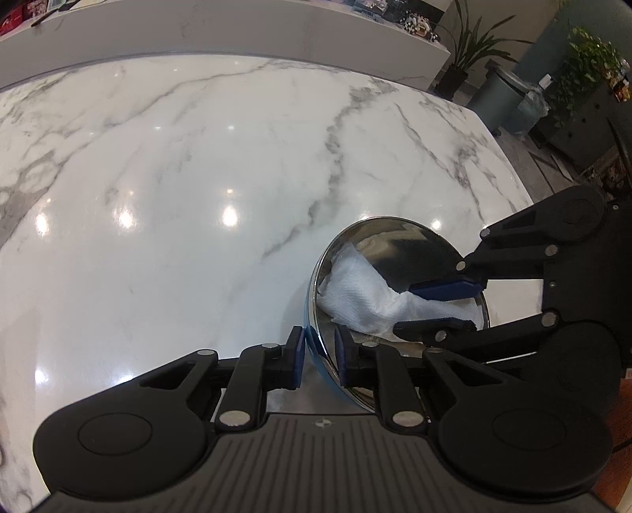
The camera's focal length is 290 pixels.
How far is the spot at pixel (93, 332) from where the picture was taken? 16.1 centimetres
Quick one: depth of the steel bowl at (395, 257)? 19.8 centimetres
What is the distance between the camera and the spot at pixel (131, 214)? 20.8 centimetres
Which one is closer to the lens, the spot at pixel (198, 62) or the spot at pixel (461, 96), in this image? the spot at pixel (198, 62)
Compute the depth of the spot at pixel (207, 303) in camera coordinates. 20.1 centimetres
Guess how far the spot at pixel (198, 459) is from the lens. 4.6 centimetres
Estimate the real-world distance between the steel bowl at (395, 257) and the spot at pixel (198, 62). 38.7 centimetres
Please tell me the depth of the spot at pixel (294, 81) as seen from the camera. 36.0 centimetres
